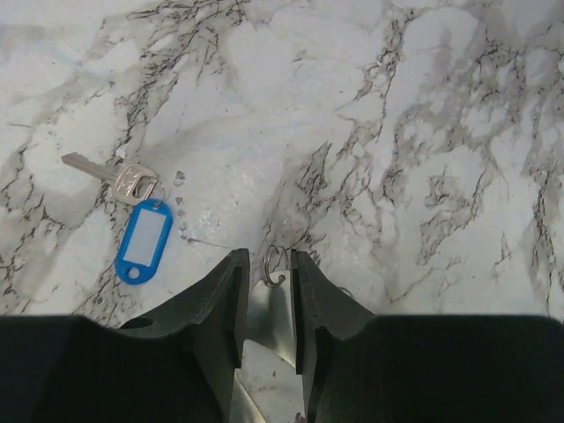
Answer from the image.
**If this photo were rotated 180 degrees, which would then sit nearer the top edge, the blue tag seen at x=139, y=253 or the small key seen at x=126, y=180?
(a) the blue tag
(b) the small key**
(a)

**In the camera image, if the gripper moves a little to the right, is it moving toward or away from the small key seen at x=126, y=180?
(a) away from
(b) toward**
(a)

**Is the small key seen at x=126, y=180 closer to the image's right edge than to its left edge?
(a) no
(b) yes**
(a)

